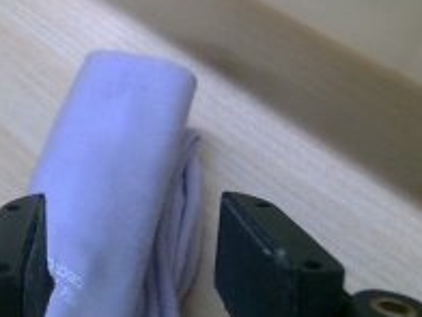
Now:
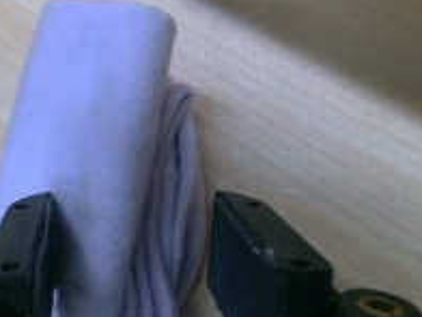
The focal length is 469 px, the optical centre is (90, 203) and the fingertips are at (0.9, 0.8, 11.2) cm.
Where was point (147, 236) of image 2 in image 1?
[157, 245]
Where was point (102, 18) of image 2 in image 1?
[142, 68]
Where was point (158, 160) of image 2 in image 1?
[171, 185]
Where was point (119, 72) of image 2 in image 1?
[153, 110]
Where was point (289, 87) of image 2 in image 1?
[273, 141]
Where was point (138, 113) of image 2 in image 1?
[167, 141]
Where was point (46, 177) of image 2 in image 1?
[76, 188]
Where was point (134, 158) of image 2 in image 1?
[160, 175]
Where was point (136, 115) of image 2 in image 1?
[165, 143]
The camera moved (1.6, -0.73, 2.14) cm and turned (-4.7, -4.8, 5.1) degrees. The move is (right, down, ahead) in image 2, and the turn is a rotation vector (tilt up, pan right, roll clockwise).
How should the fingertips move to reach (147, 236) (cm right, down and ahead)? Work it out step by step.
Same point in image 1: (157, 245)
Lens distortion: small
Corrected for the turn = (157, 245) rotated by (4.7, 4.8, -5.1) degrees = (199, 199)
Shift in x = 199 - 147 = 52 px
Pixels from centre = 199 - 90 = 109 px
Depth = (focal length * move right - pixels from centre * move ahead) / shift = (469 * 1.6 - 109 * 2.14) / 52 = (750.4 - 233.26) / 52 = 517.14 / 52 = 9.9 cm
Right of the camera = (x - centre x) * depth / focal length = (147 - 90) * 9.9 / 469 = 1.2 cm
Down from the camera = (y - centre y) * depth / focal length = (236 - 203) * 9.9 / 469 = 0.7 cm
Offset = (right, down, depth) - fingertips = (1.2, 0.7, 9.9) - (0.9, 0.8, 11.2) = (0.3, -0.1, -1.3) cm
Between the fingers? yes
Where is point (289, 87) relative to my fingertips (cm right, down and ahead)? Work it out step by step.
Same point in image 1: (273, 141)
Lens distortion: small
Corrected for the turn = (273, 141) rotated by (4.7, 4.8, -5.1) degrees = (315, 79)
Shift in x = 315 - 289 = 26 px
Pixels from centre = 315 - 90 = 225 px
Depth = (focal length * move right - pixels from centre * move ahead) / shift = (469 * 1.6 - 225 * 2.14) / 26 = (750.4 - 481.5) / 26 = 268.9 / 26 = 10.3 cm
Right of the camera = (x - centre x) * depth / focal length = (289 - 90) * 10.3 / 469 = 4.4 cm
Down from the camera = (y - centre y) * depth / focal length = (87 - 203) * 10.3 / 469 = -2.5 cm
Offset = (right, down, depth) - fingertips = (4.4, -2.5, 10.3) - (0.9, 0.8, 11.2) = (3.5, -3.3, -0.9) cm
Between the fingers? no
